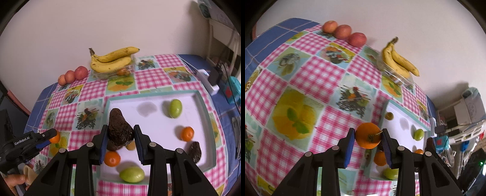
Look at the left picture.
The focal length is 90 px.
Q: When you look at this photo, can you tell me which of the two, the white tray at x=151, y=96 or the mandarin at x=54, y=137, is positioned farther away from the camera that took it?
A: the white tray
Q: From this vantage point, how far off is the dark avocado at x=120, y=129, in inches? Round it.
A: About 4in from the camera.
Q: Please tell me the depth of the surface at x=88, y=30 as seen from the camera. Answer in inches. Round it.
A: The camera is 13in from the surface at x=88, y=30.
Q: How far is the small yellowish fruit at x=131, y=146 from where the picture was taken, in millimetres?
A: Looks like 191mm.
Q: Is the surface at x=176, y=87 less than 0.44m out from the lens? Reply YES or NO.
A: YES.
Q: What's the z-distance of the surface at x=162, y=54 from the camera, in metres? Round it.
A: Looks like 0.40m.
